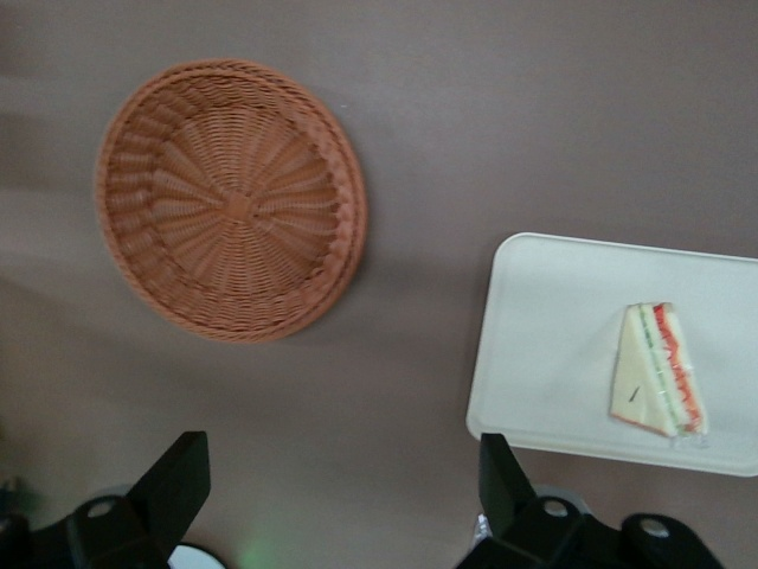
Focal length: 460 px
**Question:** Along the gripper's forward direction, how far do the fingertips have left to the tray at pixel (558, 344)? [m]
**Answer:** About 0.371 metres.

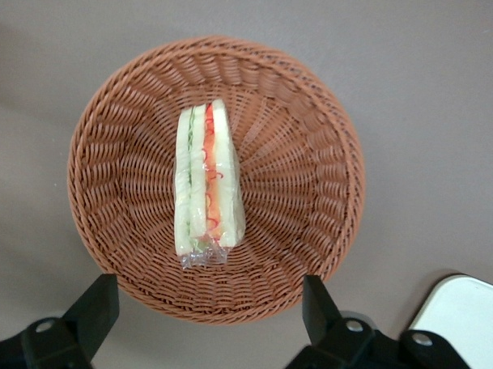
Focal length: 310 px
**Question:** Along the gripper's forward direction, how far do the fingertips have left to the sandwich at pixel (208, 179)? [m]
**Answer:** About 0.105 metres.

